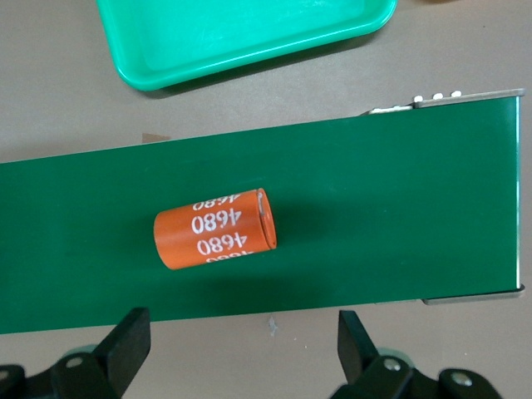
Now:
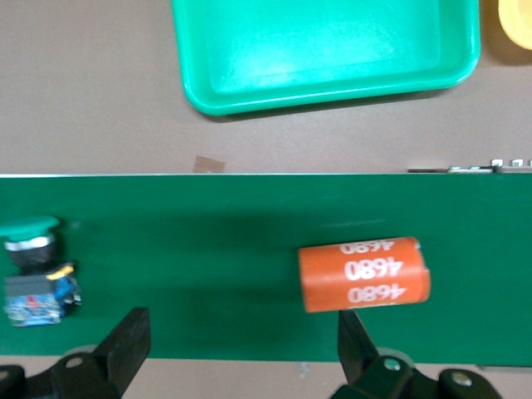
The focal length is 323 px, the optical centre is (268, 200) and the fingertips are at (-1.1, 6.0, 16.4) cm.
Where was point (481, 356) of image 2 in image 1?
[423, 290]
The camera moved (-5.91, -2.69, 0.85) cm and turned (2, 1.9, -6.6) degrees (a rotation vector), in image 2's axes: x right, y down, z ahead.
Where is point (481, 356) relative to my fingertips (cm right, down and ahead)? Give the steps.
Same point in image 1: (423, 290)
Lens distortion: small
With the camera's turn undone = (423, 290) rotated by (-2, -1.9, 6.6) degrees = (400, 317)
Disparity in x = 400 - 481 = -81 px
Pixels from centre = 400 - 268 = 132 px
Depth = (focal length * move right - pixels from centre * move ahead) / disparity = (323 * (-5.91) - 132 * 0.85) / (-81) = (-1908.93 - 112.2) / (-81) = -2021.13 / (-81) = 25.0 cm
Right of the camera ≈ 16.8 cm
Down from the camera ≈ 12.2 cm
Offset = (right, down, depth) - fingertips = (16.8, 12.2, 25.0) - (-1.1, 6.0, 16.4) = (17.9, 6.2, 8.6) cm
If I closed now, would that point be between the fingertips? no
